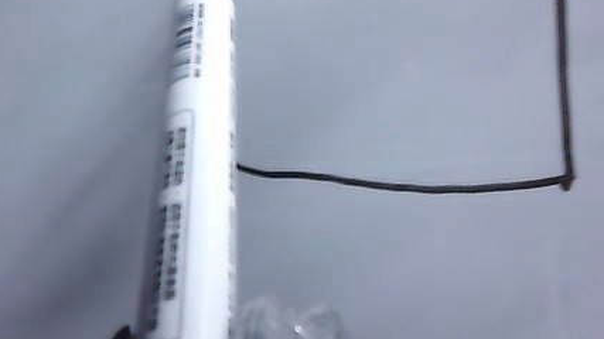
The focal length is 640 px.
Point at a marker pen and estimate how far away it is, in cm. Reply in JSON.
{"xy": [190, 270], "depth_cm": 9.5}
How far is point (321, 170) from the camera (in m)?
0.191
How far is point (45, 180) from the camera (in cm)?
21.6
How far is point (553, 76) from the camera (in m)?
0.165
